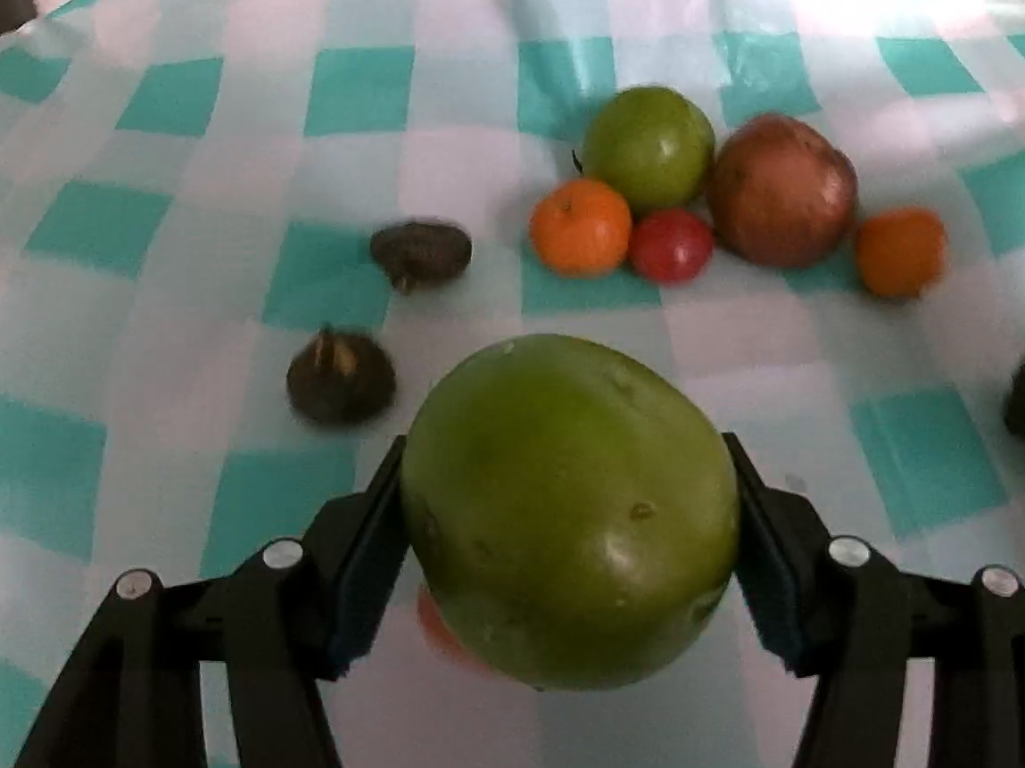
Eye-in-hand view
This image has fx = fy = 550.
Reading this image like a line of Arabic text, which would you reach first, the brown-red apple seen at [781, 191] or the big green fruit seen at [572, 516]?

the brown-red apple

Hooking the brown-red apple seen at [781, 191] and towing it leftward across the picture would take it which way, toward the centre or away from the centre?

toward the centre

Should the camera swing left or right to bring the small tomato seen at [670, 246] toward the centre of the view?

right

